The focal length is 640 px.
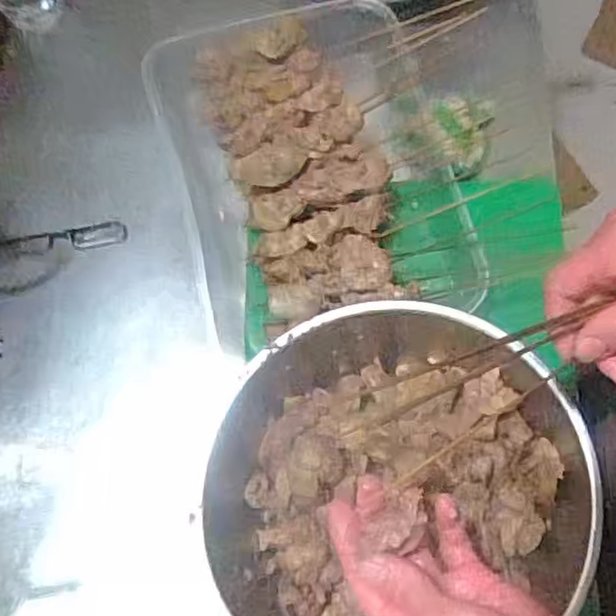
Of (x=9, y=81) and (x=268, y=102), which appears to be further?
(x=9, y=81)

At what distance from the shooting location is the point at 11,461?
2.145 ft

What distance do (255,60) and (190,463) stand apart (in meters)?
0.413

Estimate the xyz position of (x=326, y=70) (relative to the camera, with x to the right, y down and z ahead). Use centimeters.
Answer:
(2.5, -24.1, 68.6)

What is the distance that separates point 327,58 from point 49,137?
0.340m

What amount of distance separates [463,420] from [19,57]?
2.087ft

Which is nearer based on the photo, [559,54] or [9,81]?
[9,81]

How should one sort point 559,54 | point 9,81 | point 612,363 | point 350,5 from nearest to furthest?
point 612,363 < point 350,5 < point 9,81 < point 559,54

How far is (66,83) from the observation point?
2.701ft

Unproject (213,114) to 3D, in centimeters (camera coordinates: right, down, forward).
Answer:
(-8.9, -19.6, 70.1)

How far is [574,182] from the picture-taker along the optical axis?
1563 mm

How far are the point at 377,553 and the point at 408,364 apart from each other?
0.242m

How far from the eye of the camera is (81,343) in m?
0.687

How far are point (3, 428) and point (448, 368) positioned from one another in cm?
43.1

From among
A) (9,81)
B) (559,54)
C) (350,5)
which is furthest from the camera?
(559,54)

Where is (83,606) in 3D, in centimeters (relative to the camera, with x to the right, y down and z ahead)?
(-20.0, 27.6, 60.8)

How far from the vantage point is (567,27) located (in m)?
1.683

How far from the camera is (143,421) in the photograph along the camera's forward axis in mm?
673

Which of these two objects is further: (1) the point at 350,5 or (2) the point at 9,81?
(2) the point at 9,81

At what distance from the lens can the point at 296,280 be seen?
1.995 ft

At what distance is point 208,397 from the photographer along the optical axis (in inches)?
26.70

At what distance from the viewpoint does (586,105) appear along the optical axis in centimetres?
159.7
